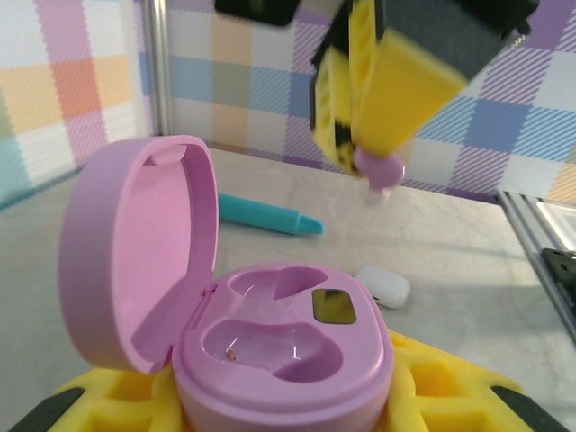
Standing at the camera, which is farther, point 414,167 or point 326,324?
point 414,167

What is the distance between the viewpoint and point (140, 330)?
0.066 metres

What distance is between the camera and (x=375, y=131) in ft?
0.418

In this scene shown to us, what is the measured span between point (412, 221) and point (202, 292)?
513 mm

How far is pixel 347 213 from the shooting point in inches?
21.83

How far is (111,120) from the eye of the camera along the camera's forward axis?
684 mm

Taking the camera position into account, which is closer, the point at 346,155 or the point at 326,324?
the point at 326,324

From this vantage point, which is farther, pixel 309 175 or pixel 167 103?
pixel 167 103

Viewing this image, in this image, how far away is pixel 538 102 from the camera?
605 mm

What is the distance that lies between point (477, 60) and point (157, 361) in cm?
13.8

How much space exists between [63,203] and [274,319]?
53.9cm

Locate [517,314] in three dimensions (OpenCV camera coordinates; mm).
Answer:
(260, 108, 387)

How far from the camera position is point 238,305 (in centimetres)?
7.7

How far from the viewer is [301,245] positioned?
1.535 ft

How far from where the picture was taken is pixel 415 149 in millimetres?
703

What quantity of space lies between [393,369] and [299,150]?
0.732 meters

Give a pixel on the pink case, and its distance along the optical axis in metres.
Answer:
(280, 361), 0.064 metres

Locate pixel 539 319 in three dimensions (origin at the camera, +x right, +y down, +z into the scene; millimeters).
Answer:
(281, 113, 383)
